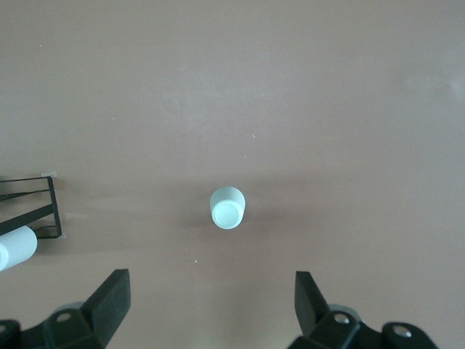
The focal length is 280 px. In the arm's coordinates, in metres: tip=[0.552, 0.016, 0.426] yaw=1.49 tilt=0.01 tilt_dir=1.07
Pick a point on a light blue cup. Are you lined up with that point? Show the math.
Light blue cup: pixel (227, 200)
Where the gripper would land: (225, 179)
Error right in the picture ≈ 0.003 m
Error up in the picture ≈ -0.027 m
Picture right, in the arm's axes = (cos(yaw), sin(yaw)) = (cos(1.49), sin(1.49)) = (0.081, 0.997)
Picture up, in the arm's axes = (-sin(yaw), cos(yaw)) = (-0.997, 0.081)
Move = error right × picture right + error up × picture up = 0.003 × (0.081, 0.997) + (-0.027) × (-0.997, 0.081) = (0.027, 0.001) m
Target = tip + move = (0.552, 0.016) + (0.027, 0.001) = (0.579, 0.017) m
Length of the move = √(0.027² + 0.001²) = 0.027 m
Lined up (within 0.02 m)? 0.027 ≥ 0.02, so no
